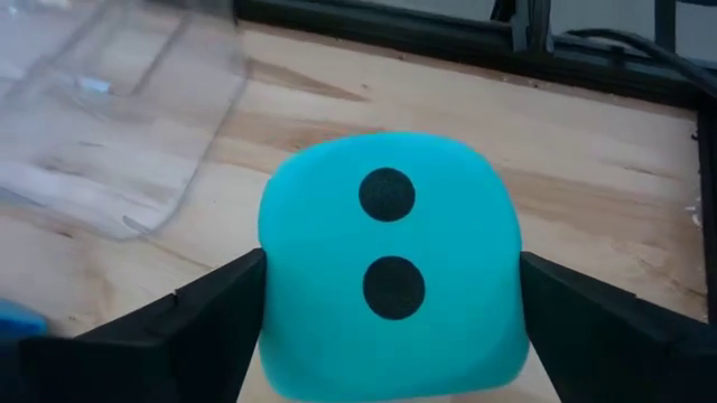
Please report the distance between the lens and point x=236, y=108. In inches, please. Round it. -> 9
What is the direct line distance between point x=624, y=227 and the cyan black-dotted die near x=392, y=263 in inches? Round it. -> 6
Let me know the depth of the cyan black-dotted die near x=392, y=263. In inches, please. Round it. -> 4
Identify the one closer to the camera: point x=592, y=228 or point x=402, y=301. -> point x=402, y=301
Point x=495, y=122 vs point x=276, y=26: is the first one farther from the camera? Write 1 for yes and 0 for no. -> 0
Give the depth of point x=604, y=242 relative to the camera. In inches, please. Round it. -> 8
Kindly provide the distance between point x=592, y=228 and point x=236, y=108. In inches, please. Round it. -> 9
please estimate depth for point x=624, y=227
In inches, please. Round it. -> 8
